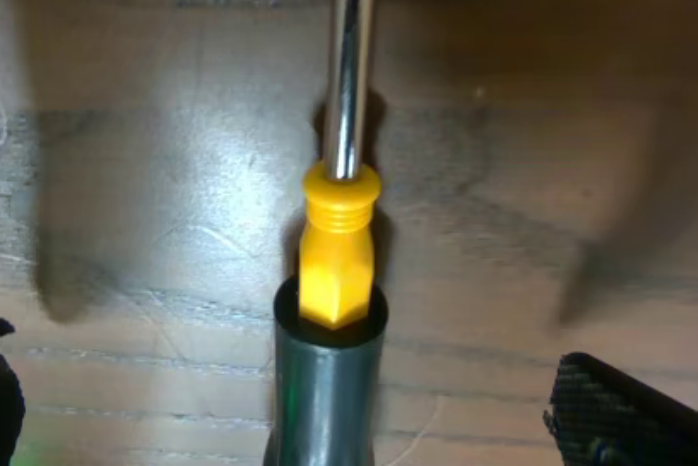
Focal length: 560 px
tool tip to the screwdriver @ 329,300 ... 25 millimeters
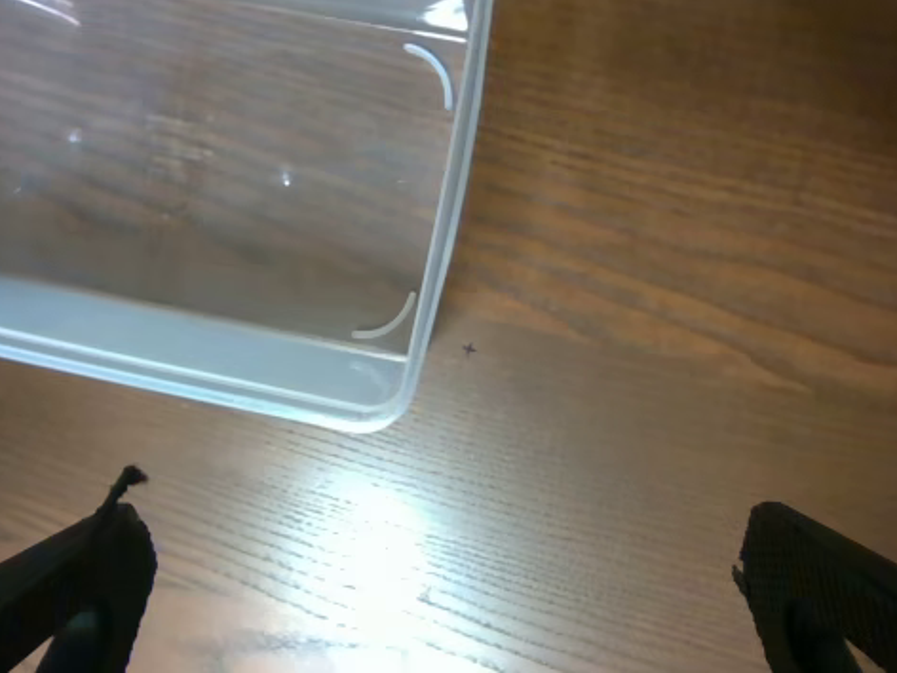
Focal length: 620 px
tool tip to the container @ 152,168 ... 297 millimeters
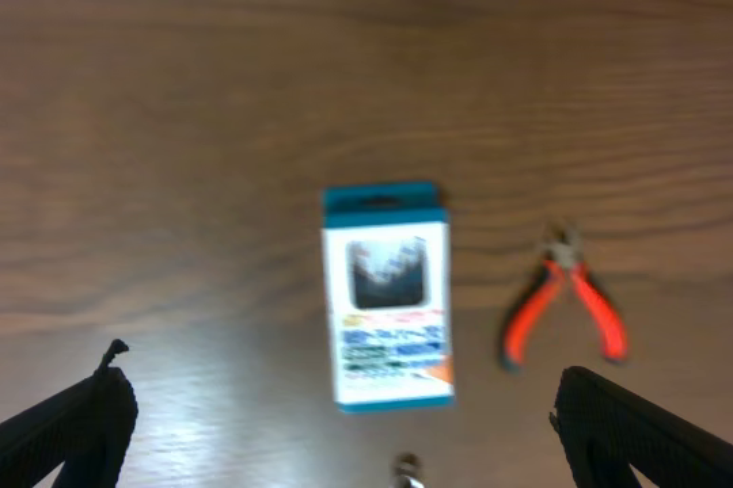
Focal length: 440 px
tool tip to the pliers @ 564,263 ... 257 millimeters
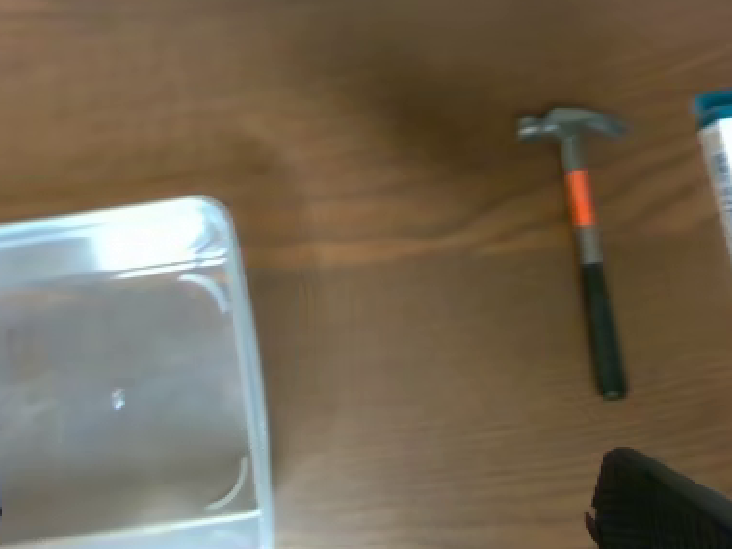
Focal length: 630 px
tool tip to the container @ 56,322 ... 347 millimeters
